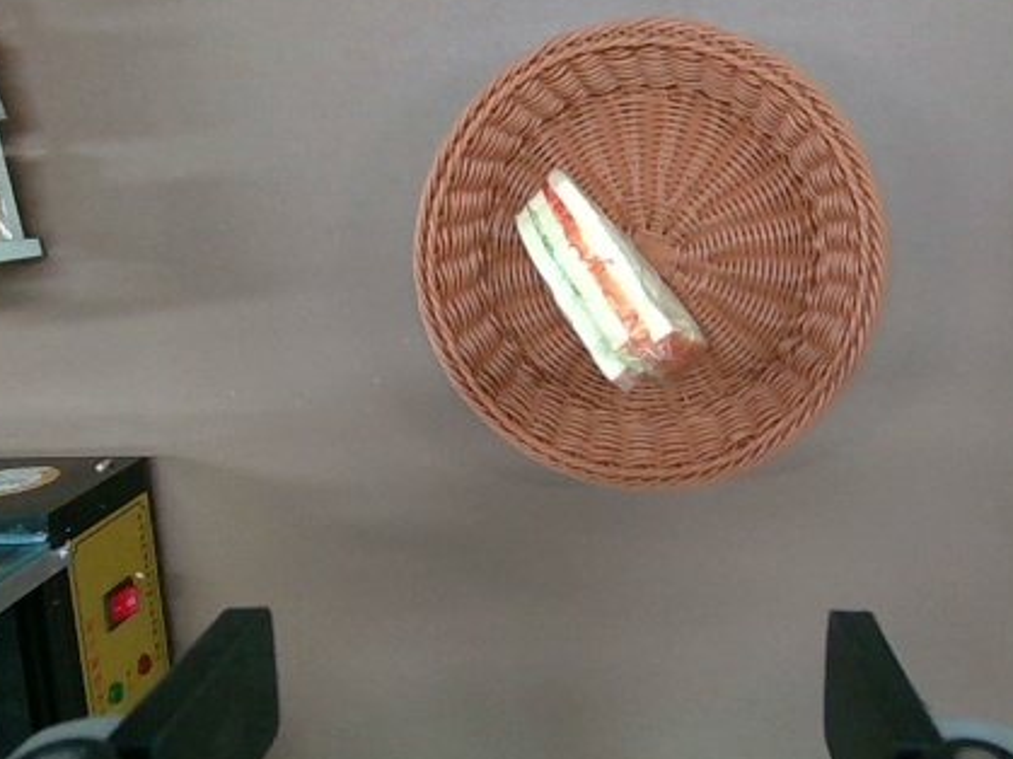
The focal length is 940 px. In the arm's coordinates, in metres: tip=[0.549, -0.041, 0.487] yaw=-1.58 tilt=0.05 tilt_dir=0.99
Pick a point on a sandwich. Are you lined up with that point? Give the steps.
Sandwich: pixel (603, 276)
Going straight down, the gripper lands at: (628, 326)
Gap right in the image ≈ -0.015 m
Gap up in the image ≈ 0.026 m
Image right, in the arm's axes = (cos(yaw), sin(yaw)) = (cos(-1.58), sin(-1.58)) = (-0.009, -1.000)
Image up, in the arm's axes = (-sin(yaw), cos(yaw)) = (1.000, -0.009)
Move = gap right * image right + gap up * image up = -0.015 * (-0.009, -1.000) + 0.026 * (1.000, -0.009) = (0.026, 0.015) m
Target = tip + move = (0.549, -0.041) + (0.026, 0.015) = (0.575, -0.026) m
Distance to move = sqrt(0.026^2 + 0.015^2) = 0.030 m
Lined up (within 0.02 m)? 0.030 >= 0.02, so no
